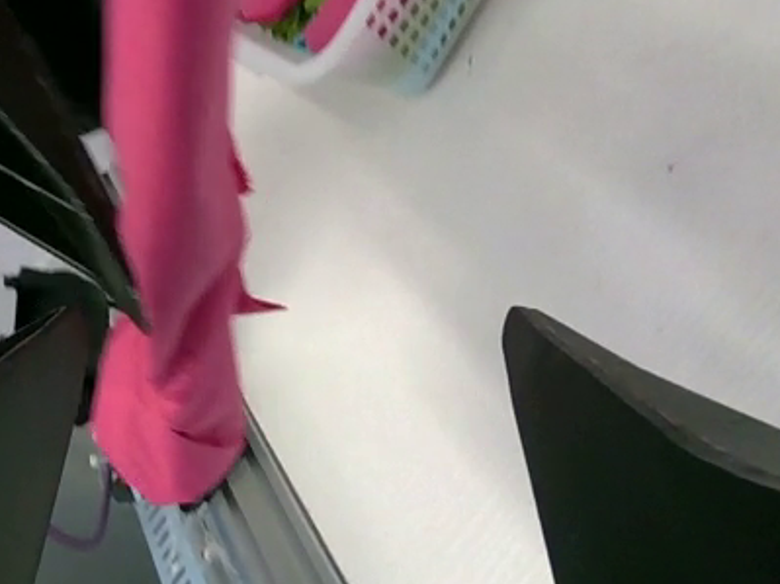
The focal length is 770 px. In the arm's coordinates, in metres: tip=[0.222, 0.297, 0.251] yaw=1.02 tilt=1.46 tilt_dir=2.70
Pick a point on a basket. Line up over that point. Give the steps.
Basket: at (407, 18)
Spot straight below the gripper: (729, 502)
Error right in the picture ≈ -0.079 m
Error up in the picture ≈ 0.270 m
Picture right, in the arm's axes = (cos(yaw), sin(yaw)) = (cos(1.02), sin(1.02)) = (0.523, 0.852)
Picture up, in the arm's axes = (-sin(yaw), cos(yaw)) = (-0.852, 0.523)
Move = error right · picture right + error up · picture up = -0.079 · (0.523, 0.852) + 0.270 · (-0.852, 0.523) = (-0.271, 0.074) m
Target = tip + move = (0.222, 0.297) + (-0.271, 0.074) = (-0.049, 0.371) m
Distance to move = √((-0.271)² + 0.074²) = 0.281 m
Lined up before the move (within 0.02 m)? 0.281 ≥ 0.02, so no
